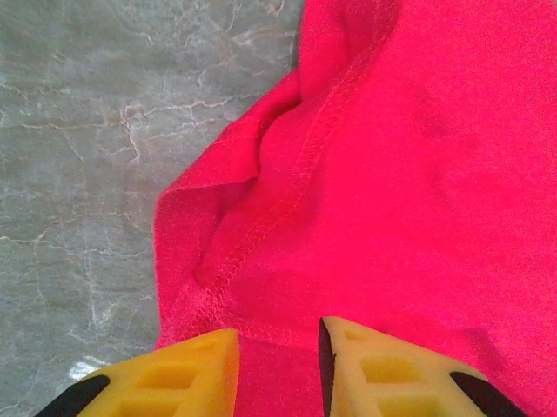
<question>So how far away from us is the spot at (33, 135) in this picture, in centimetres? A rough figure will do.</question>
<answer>12cm</answer>
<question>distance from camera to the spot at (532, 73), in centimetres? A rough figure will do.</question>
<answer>13cm</answer>
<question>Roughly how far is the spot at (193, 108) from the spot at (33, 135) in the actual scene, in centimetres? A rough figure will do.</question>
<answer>6cm</answer>
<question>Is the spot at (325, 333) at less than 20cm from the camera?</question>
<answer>Yes</answer>
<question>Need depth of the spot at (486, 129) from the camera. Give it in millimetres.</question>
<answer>126mm</answer>
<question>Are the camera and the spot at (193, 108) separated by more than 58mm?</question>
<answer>Yes</answer>
